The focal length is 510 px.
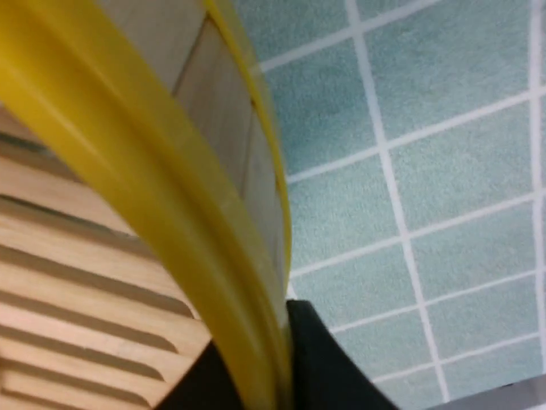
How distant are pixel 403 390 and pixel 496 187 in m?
0.12

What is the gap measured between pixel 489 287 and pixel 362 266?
5.3 cm

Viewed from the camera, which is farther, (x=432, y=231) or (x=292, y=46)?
(x=432, y=231)

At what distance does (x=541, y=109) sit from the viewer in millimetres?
158

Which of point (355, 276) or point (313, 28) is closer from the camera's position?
point (313, 28)

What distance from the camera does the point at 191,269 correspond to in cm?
6.4

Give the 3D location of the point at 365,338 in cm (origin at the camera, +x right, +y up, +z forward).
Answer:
(4.0, -5.7, 21.9)

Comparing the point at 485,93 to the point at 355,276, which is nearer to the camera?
the point at 485,93

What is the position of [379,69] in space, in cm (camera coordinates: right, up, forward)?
(3.0, 3.8, 14.4)

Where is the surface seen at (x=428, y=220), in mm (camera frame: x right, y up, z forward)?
(54, -5, 181)

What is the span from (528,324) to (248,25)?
172 millimetres

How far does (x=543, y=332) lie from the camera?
0.22m

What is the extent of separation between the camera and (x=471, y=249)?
0.628ft

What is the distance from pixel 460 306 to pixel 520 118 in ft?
0.28

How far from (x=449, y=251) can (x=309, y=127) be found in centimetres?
7.7

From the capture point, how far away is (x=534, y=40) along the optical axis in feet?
0.47

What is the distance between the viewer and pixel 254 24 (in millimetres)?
137

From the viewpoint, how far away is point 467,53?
14.3 cm

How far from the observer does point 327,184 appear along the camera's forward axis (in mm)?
170

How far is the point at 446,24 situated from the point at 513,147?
5.1 centimetres

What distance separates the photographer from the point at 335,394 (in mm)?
77
